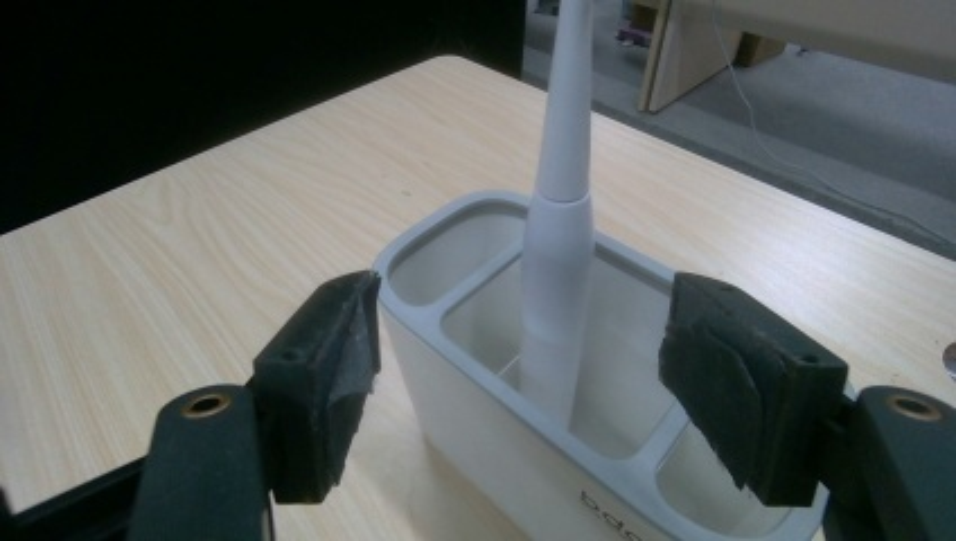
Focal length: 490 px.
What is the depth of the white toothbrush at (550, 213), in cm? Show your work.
Physical size: about 1.9 cm
Edges: (528, 213), (591, 213)
Size in pixels = 591 - 528 = 63 px
Distance = focal length * physical size / size in pixels = 490 * 1.9 / 63 = 14.8 cm
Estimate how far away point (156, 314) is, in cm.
31.4
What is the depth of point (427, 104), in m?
0.486
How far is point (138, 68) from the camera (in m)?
0.615
